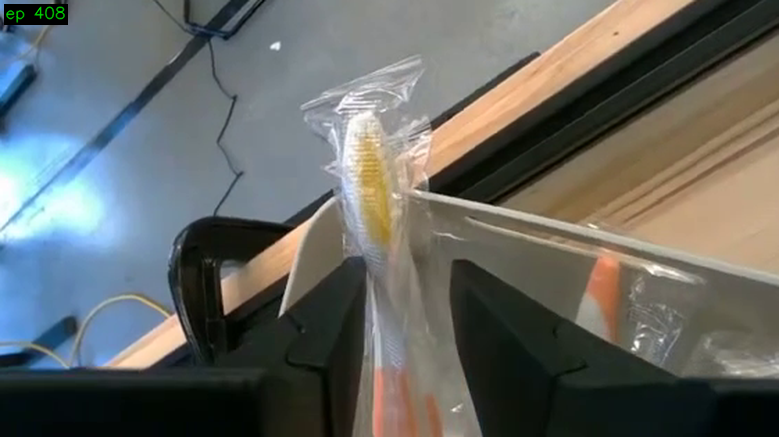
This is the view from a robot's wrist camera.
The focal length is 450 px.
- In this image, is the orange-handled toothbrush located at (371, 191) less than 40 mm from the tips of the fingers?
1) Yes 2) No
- 1
